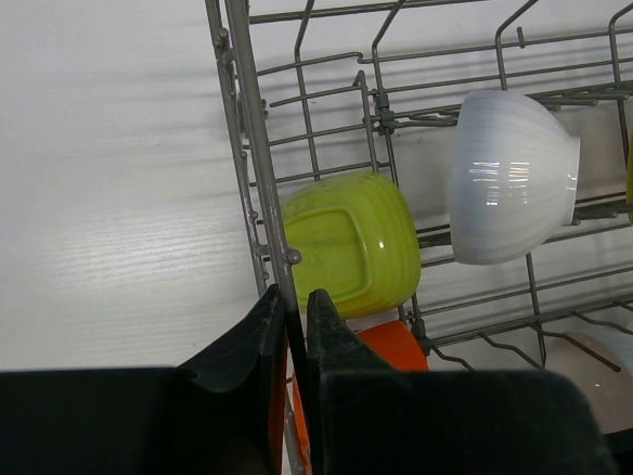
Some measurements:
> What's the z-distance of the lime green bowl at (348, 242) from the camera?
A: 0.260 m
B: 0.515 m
A
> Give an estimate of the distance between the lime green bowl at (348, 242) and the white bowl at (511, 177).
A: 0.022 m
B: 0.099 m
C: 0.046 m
B
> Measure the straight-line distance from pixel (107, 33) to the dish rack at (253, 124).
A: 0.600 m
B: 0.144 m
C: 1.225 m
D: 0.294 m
D
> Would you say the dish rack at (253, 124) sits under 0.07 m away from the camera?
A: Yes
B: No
B
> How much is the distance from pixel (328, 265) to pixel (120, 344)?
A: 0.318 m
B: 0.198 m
B
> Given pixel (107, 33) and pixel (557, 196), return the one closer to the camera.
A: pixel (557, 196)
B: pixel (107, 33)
A
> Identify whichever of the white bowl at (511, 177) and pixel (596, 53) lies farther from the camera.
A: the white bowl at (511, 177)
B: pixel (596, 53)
B
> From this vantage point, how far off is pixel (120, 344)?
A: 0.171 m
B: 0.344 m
B
